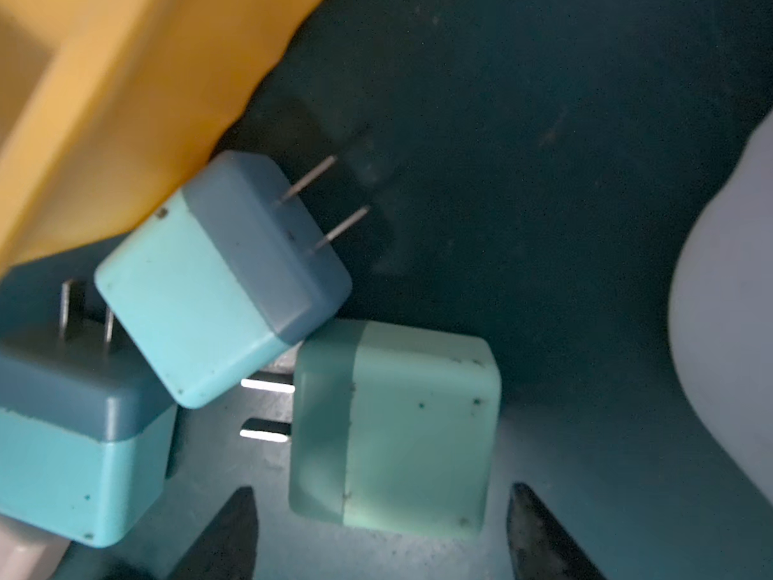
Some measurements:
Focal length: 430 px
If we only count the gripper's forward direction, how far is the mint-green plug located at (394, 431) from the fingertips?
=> roughly 8 mm
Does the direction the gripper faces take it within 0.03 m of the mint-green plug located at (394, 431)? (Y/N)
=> Y
